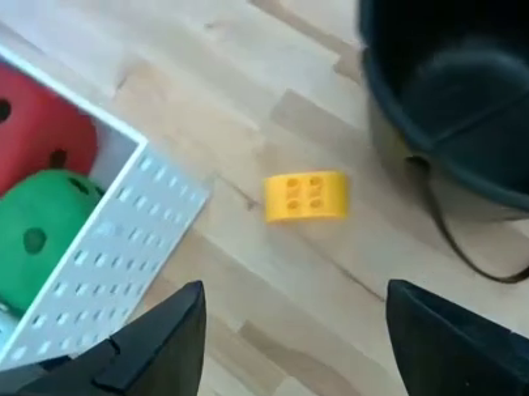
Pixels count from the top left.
The TCP reaches the red die at (21, 132) after a tool-frame translation of 16.8 centimeters to the left, 2.1 centimeters up and 18.4 centimeters forward.
The lateral correction needed for the green die at (33, 224) is to the left.
The separation between the fingertips and the small yellow block at (306, 195) measures 20.2 centimeters.
The gripper's remaining advance to be level with the green die at (33, 224) is 15.5 centimeters.
